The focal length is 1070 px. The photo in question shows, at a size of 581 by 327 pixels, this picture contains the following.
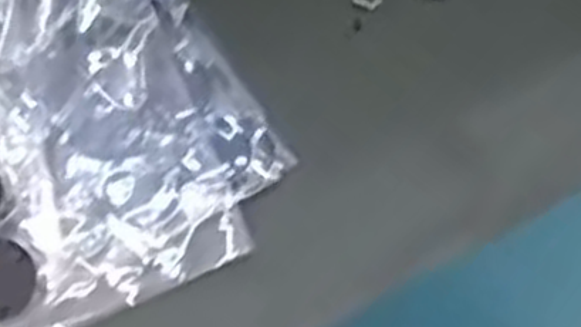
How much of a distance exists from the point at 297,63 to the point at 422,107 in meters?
0.056

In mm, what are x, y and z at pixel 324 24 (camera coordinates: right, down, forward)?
(15, -59, 457)

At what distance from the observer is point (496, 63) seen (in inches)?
17.62

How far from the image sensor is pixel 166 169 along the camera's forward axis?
1.384ft

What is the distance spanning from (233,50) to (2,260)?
0.416 ft

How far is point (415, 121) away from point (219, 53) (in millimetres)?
87

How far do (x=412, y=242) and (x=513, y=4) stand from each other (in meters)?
0.114

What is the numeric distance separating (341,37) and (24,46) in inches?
5.15

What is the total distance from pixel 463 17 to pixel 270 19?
0.083 meters

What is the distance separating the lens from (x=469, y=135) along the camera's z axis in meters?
0.438

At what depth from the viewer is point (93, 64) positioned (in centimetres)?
43.3

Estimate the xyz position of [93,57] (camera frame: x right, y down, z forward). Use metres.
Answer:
(-0.079, -0.043, 0.434)

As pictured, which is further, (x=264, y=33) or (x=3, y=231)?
(x=264, y=33)

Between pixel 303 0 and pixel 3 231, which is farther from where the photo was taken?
pixel 303 0

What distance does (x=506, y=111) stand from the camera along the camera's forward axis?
44.0 centimetres

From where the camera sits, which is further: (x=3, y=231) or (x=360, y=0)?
(x=360, y=0)

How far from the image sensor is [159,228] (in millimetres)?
416

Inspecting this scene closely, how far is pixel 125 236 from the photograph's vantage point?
415 mm

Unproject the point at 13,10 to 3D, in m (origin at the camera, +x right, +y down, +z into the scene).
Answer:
(-0.112, -0.062, 0.436)

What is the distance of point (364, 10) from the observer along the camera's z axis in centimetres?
45.9

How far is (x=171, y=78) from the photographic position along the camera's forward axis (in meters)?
0.435
